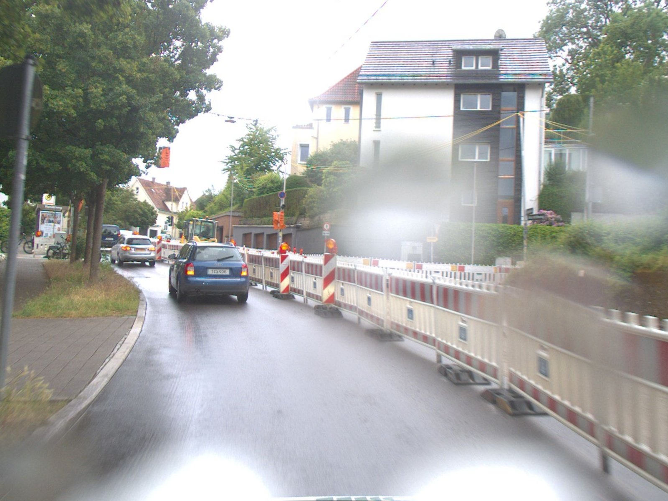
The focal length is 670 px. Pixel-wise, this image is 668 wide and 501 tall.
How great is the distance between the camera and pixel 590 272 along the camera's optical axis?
61.7 ft

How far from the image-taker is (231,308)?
15.5m

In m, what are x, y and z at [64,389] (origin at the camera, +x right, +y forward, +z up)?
(-2.66, 6.66, -1.30)

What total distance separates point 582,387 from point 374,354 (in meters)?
4.39

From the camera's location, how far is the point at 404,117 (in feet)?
129

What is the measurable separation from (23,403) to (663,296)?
48.3 ft

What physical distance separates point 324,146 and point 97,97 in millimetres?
42330

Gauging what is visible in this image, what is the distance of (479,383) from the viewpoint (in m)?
7.48

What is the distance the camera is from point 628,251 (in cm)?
1755

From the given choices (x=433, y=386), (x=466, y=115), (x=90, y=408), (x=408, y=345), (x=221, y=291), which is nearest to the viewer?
(x=90, y=408)

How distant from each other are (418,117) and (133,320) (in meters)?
29.3

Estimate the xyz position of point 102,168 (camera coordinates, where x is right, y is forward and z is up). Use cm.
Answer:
(-548, 1591, 184)

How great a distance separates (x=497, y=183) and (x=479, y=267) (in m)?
6.89

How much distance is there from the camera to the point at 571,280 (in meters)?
19.4

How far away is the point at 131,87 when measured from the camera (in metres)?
17.2

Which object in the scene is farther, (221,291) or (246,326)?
(221,291)

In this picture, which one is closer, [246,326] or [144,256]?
[246,326]

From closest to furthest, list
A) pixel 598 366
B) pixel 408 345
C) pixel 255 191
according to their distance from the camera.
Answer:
pixel 598 366, pixel 408 345, pixel 255 191

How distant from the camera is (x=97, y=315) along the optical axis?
13081 mm

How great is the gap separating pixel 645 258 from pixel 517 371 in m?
11.8

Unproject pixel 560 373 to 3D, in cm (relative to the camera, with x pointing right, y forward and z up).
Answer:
(186, 553, -96)

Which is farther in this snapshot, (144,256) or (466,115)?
(466,115)

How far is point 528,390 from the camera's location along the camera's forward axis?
252 inches
